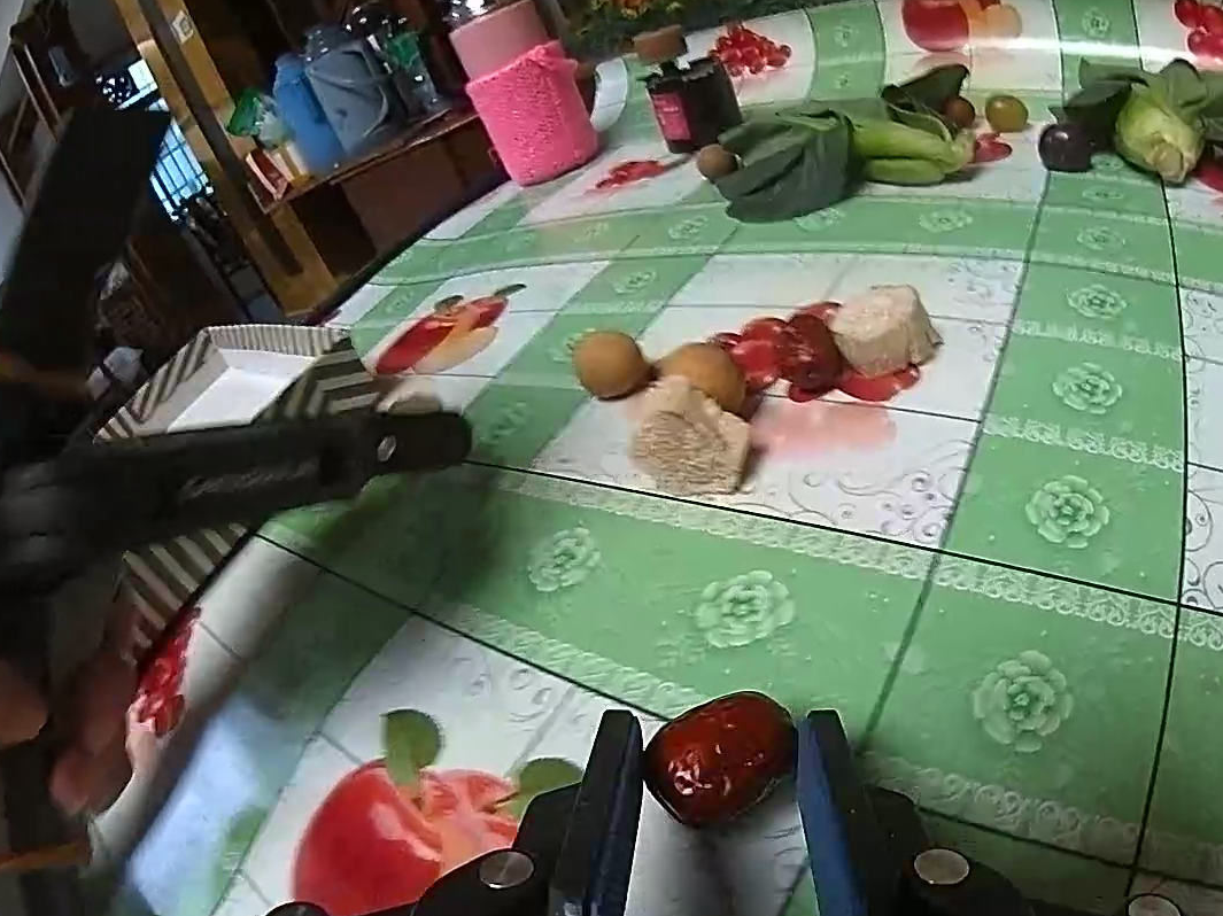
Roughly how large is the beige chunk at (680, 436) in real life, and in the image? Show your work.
Actual span: about 3.1 cm
Edge pixels: (637, 425), (748, 453)
Span in the image = sqrt((748 - 637)^2 + (453 - 425)^2) = 114 px
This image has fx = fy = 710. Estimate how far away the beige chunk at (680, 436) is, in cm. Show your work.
Distance = focal length * actual span / span in the image = 710 * 3.1 / 114 = 19.3 cm
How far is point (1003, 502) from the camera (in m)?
0.164
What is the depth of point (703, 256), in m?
0.300
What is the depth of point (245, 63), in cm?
137.3
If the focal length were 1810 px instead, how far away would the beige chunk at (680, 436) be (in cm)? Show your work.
Distance = focal length * actual span / span in the image = 1810 * 3.1 / 114 = 49.2 cm
